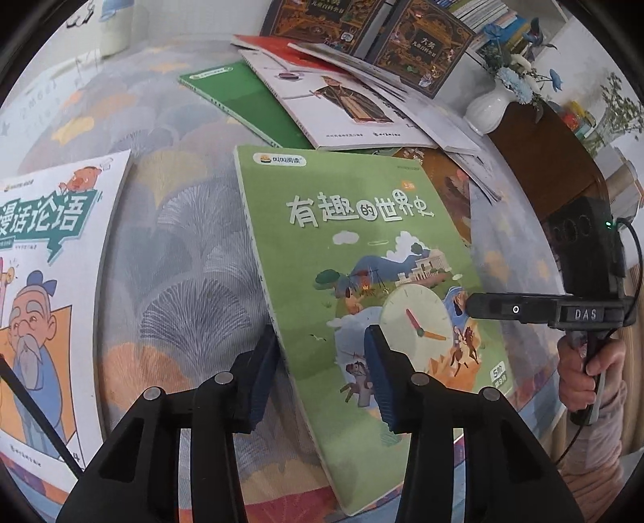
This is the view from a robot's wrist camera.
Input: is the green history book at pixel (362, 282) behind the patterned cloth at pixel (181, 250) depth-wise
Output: yes
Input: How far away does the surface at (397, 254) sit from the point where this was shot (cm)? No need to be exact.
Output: 16 centimetres
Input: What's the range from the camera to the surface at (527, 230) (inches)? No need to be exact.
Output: 13 inches
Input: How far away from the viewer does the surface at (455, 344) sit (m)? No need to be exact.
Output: 0.15 metres
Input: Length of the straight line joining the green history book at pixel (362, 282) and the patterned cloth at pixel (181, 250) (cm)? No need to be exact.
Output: 10 centimetres
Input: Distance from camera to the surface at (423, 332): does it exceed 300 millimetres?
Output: no
